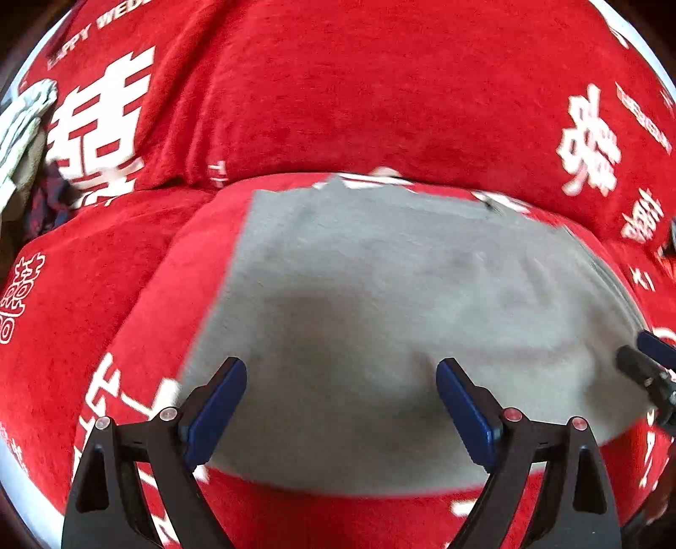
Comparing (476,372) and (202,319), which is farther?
(202,319)

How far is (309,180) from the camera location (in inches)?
12.56

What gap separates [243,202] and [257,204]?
0.071 m

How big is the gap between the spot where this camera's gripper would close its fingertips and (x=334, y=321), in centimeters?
2.8

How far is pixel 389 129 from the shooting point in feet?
0.870

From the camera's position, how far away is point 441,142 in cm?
26.7

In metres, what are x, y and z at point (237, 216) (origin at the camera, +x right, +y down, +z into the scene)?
(-0.114, -0.080, 0.265)

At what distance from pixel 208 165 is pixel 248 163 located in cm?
7.2

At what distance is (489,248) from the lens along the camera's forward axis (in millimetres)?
219

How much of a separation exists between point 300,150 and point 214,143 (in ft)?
0.421

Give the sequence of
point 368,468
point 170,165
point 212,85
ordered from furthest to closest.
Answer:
point 170,165 > point 212,85 > point 368,468

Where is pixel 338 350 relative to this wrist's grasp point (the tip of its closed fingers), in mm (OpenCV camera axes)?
(-1, 0, 12)

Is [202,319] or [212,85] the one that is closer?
[202,319]

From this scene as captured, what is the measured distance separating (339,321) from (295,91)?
268 millimetres

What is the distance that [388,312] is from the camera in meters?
0.160

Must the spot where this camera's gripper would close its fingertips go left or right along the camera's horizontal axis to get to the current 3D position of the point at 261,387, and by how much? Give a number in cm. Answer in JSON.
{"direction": "left", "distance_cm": 4.2}

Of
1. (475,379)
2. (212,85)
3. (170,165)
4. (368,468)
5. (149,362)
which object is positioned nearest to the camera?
(368,468)

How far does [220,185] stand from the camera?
0.359 meters

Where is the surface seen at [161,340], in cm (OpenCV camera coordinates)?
(-13.7, 4.0, 16.3)

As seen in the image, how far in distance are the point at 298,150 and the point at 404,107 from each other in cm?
14.4

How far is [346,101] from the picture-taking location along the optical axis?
0.242m

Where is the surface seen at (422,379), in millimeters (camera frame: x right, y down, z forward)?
(45, 50, 132)

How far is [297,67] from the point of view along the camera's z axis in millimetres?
217

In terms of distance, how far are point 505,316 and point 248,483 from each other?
0.196 metres

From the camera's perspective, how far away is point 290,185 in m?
0.312

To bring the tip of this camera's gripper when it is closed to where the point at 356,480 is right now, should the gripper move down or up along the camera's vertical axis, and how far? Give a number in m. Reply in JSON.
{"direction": "down", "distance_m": 0.061}

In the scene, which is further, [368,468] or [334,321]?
[334,321]
